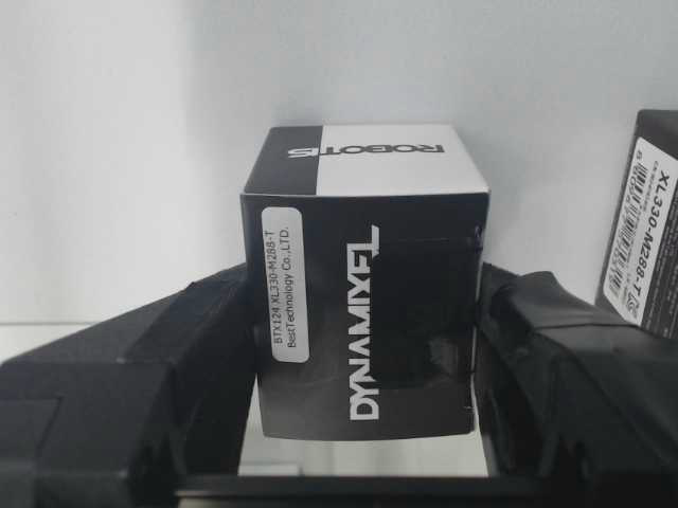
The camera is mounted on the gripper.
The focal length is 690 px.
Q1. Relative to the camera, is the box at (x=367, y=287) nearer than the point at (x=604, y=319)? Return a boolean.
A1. False

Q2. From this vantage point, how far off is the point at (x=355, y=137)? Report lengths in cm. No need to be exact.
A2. 16 centimeters.

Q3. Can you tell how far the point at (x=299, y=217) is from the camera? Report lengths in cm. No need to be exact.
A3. 12 centimeters.

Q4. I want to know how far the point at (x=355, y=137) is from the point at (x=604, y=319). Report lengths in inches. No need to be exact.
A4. 3 inches.

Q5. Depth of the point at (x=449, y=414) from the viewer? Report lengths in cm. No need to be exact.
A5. 15 centimeters.

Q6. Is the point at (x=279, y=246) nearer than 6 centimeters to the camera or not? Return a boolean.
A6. False

